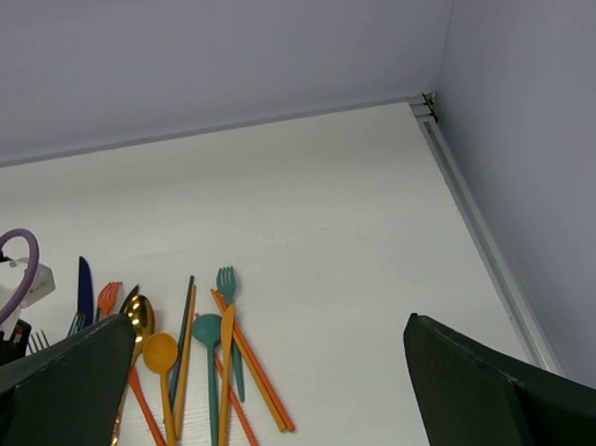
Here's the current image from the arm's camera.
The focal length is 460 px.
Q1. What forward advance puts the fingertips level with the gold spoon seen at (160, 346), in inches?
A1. Roughly 7.1 in.

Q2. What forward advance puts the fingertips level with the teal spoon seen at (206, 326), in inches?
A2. Roughly 8.0 in.

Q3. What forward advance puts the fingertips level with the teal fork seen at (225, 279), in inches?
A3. Roughly 10.6 in.

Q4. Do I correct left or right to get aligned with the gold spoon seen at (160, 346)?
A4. Left.

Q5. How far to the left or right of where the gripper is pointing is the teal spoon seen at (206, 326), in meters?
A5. 0.069 m left.

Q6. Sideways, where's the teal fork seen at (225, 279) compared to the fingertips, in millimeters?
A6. 51 mm left.

